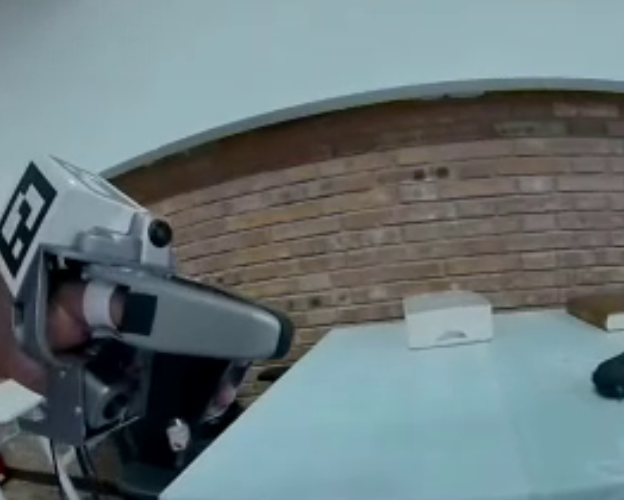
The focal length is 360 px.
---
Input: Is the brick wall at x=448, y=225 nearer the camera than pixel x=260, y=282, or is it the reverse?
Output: the brick wall at x=448, y=225
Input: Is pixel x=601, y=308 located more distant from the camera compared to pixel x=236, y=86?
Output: nope
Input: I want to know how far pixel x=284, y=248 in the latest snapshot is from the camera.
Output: 49.7 in
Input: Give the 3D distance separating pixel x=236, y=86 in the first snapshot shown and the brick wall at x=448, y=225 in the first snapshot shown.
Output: 30.5 in
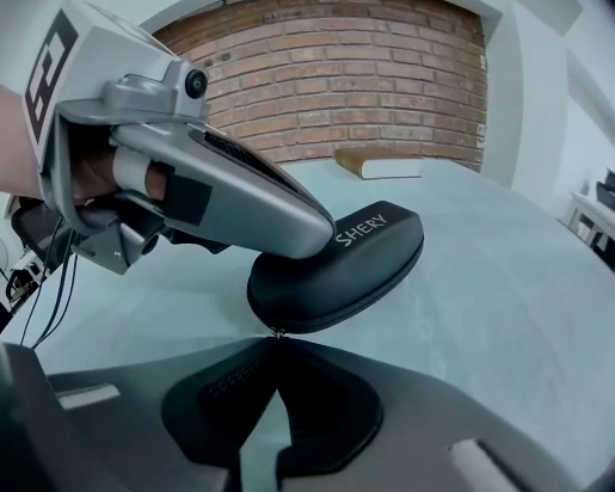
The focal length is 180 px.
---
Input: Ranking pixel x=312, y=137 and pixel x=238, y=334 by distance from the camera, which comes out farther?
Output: pixel x=312, y=137
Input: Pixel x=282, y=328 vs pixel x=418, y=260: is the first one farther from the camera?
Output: nope
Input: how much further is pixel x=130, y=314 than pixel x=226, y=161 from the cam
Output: 2.0 in
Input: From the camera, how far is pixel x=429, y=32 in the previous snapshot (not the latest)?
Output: 38.3 in
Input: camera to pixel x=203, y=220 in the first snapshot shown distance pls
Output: 53.9 in
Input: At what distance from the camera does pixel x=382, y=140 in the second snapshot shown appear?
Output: 25.2 in
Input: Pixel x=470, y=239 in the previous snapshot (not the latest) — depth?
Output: 41.6 in
